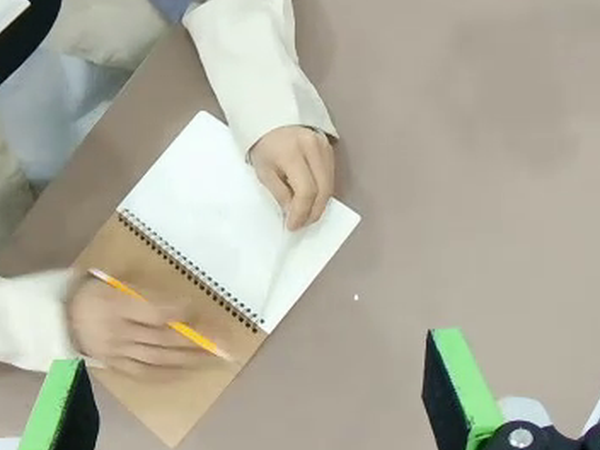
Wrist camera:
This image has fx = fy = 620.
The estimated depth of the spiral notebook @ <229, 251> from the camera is 58.5 centimetres.
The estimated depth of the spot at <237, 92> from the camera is 57.6 centimetres.
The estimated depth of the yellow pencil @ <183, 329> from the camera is 54.7 centimetres.
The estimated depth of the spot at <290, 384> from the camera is 54.5 centimetres.
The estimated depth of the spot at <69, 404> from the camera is 11.5 centimetres.
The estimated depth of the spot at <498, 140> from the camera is 59.2 centimetres.
